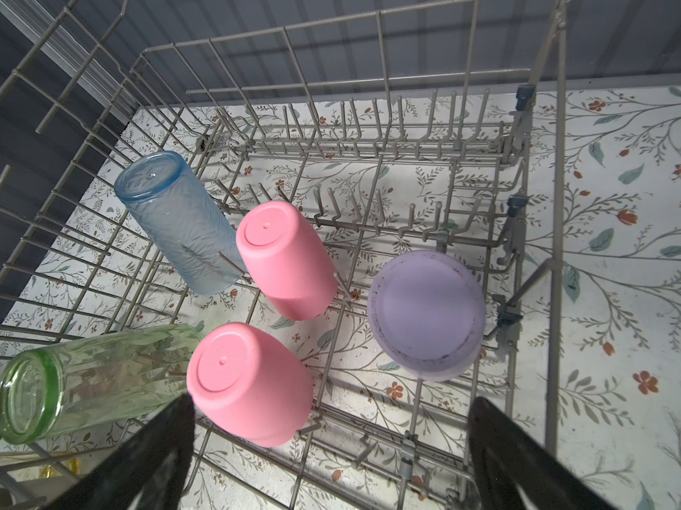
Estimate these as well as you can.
<question>Estimate the distance between the camera and the point at [411, 459]. [m] No need to be exact.</question>
<answer>0.24 m</answer>
<question>For this image, determine the depth of the point at [30, 361]. [m] No need to be exact.</question>
<answer>0.20 m</answer>
<question>How far off is the point at [372, 495] from whoever took this picture? [m] No need to be exact.</question>
<answer>0.27 m</answer>
<question>Tell which is farther away: the point at [319, 369] or the point at [392, 473].</question>
<answer>the point at [319, 369]</answer>
<question>The point at [458, 424] nearer to the lens than the point at [30, 111]? Answer yes or no.</question>
<answer>yes</answer>
<question>What's the length of the vector from the point at [458, 424] to the point at [30, 361]? [m] No need to be exact.</question>
<answer>0.35 m</answer>
